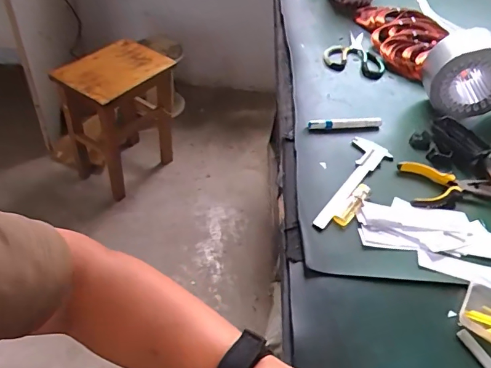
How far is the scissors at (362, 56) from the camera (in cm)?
96.0
